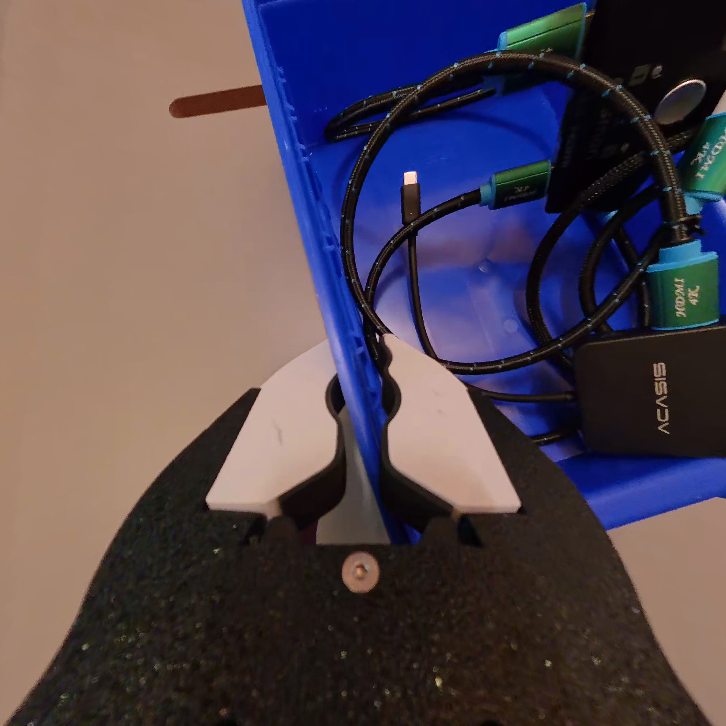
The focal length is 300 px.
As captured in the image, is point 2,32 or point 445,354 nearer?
point 445,354

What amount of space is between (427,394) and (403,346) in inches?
1.10

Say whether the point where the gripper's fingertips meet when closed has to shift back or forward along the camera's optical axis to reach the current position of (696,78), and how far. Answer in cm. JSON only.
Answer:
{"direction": "back", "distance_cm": 2.8}

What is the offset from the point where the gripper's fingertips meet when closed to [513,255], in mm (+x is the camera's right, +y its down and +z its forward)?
(99, -60, 56)

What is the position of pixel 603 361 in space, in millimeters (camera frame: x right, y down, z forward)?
(105, -1, 133)

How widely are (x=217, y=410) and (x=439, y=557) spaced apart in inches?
6.97

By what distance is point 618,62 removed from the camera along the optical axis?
0.11m

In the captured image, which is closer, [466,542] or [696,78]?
[466,542]

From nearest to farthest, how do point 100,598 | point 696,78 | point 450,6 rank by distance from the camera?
1. point 100,598
2. point 696,78
3. point 450,6

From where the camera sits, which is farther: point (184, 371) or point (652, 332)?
point (184, 371)

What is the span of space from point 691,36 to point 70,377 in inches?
13.54

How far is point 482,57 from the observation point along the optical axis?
0.386 ft

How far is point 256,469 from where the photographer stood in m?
0.07

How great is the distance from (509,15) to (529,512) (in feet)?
0.91

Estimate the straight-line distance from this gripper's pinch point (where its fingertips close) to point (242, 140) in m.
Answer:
0.20

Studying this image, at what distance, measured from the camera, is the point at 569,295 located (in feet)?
0.63

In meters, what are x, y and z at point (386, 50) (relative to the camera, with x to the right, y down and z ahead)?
(0.014, -0.192, 0.187)

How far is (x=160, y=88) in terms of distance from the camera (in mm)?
244

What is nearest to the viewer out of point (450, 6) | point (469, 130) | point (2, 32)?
point (450, 6)

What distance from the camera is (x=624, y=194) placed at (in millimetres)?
154

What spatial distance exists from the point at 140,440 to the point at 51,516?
0.07 meters

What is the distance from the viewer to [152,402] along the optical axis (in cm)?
19.5

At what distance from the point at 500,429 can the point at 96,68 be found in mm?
401

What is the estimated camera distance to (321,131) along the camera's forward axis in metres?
0.21

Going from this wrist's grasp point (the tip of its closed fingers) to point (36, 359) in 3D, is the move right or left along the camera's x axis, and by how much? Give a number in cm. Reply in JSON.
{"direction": "left", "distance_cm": 21.7}

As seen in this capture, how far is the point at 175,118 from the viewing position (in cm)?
23.8

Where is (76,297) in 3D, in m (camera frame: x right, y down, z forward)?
(-0.198, -0.045, 0.211)
